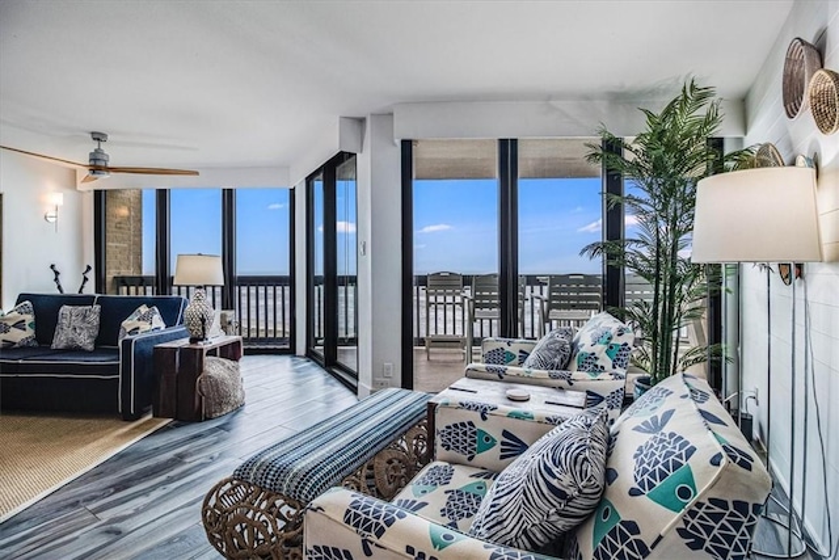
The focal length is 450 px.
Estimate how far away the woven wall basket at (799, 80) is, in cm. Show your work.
Opposite edges: (816, 47), (784, 112)
Physical size ≈ 34.6 cm
Apparent size = √((816 − 784)² + (112 − 47)²) = 72 px
Distance from the camera = focal length × physical size ÷ apparent size = 450 × 34.6 ÷ 72 = 216.2 cm
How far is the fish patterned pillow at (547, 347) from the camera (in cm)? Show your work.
Opposite edges: (526, 358), (571, 357)
Physical size ≈ 26.7 cm
Apparent size = √((571 − 526)² + (358 − 357)²) = 45 px
Distance from the camera = focal length × physical size ÷ apparent size = 450 × 26.7 ÷ 45 = 267.0 cm
